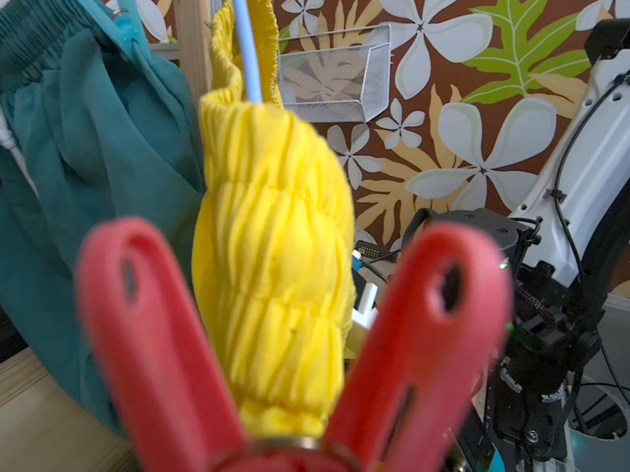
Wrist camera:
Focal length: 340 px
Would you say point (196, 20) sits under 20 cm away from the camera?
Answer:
No.
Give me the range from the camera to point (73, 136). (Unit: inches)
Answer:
Approximately 7.6 in.
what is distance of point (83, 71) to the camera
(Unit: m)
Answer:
Approximately 0.183 m.
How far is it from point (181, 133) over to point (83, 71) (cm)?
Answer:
Approximately 6.2 cm.
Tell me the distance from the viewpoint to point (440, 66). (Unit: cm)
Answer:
Approximately 66.2 cm.
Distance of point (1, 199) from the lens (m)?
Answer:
Approximately 0.310 m.
